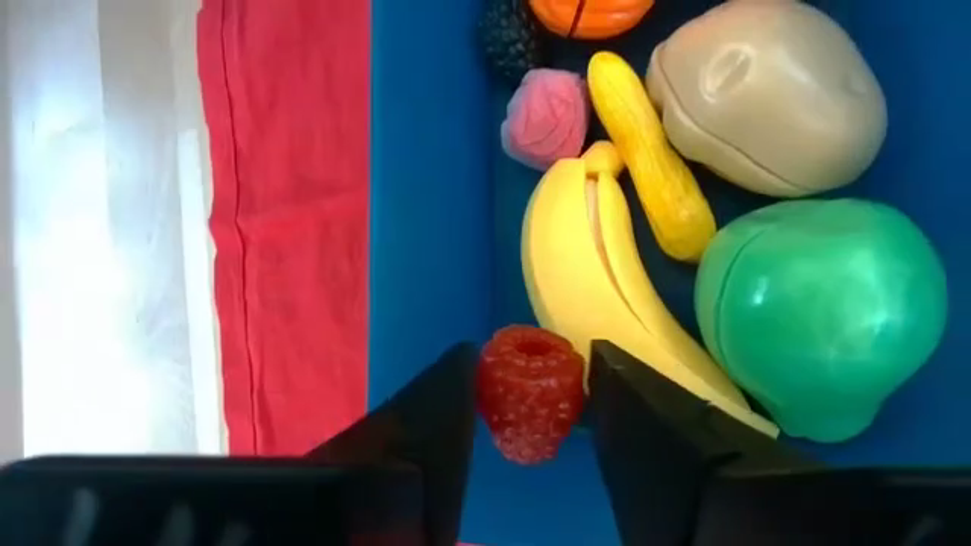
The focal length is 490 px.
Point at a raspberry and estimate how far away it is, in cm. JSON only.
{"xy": [530, 393], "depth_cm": 8.8}
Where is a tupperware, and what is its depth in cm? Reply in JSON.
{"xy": [433, 182], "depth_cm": 13.0}
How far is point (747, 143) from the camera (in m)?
0.117
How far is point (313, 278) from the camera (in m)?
0.192
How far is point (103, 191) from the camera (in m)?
0.238
